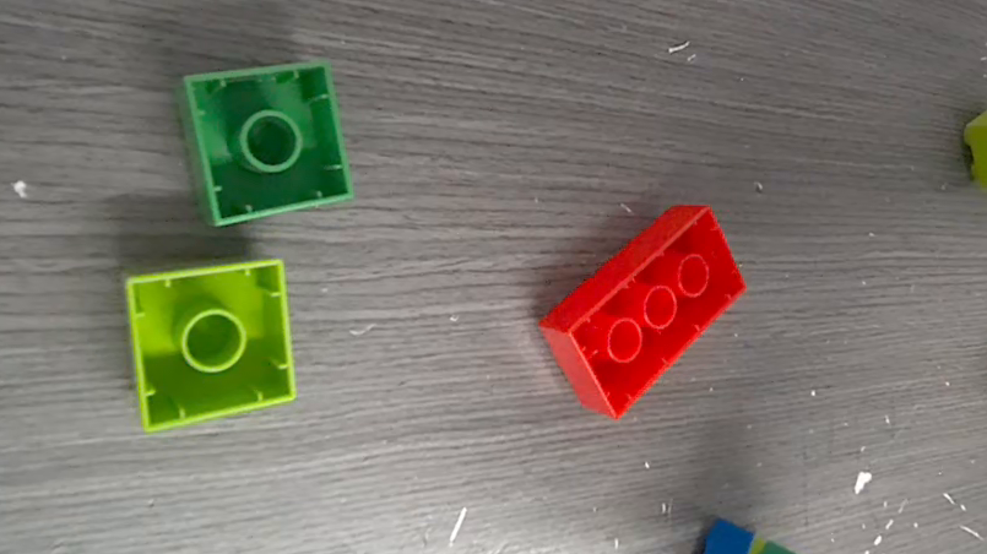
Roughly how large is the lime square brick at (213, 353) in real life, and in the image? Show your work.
Real size ≈ 3.2 cm
Opposite edges: (203, 269), (221, 416)
Apparent size = √((221 - 203)² + (416 - 269)²) = 148 px
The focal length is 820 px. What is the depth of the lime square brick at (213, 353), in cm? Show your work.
Distance from the camera = focal length × real size / apparent size = 820 × 3.2 / 148 = 17.7 cm
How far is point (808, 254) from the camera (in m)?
0.325
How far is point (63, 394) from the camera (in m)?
0.186
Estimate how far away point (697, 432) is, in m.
0.295
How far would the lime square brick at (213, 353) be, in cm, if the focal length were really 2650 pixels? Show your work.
Distance from the camera = focal length × real size / apparent size = 2650 × 3.2 / 148 = 57.3 cm
